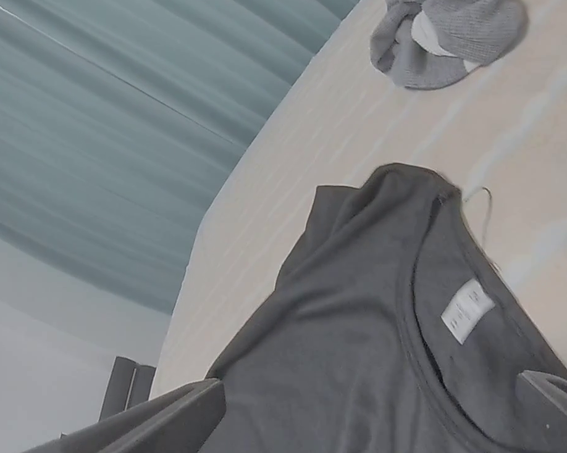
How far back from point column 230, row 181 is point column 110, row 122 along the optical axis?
around 0.9 ft

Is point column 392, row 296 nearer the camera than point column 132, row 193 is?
yes

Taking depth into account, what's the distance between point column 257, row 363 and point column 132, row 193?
around 5.9 ft

